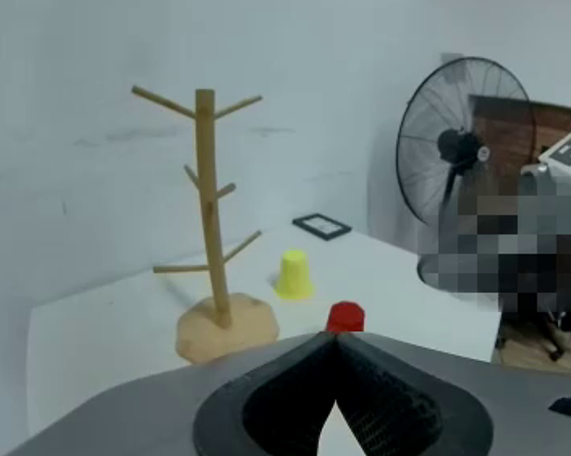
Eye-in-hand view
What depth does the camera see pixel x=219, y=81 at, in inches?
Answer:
The depth of pixel x=219, y=81 is 19.5 in.
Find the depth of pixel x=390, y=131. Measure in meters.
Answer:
The camera is separated from pixel x=390, y=131 by 1.004 m.
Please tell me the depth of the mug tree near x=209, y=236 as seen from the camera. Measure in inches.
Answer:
Along the camera's viewing axis, the mug tree near x=209, y=236 is 12.2 in out.
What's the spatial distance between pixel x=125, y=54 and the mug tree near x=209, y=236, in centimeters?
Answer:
Measured point to point, pixel x=125, y=54 and the mug tree near x=209, y=236 are 39.1 cm apart.
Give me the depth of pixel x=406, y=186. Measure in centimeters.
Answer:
The depth of pixel x=406, y=186 is 90.3 cm.
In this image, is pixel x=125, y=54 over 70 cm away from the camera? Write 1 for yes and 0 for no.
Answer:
0
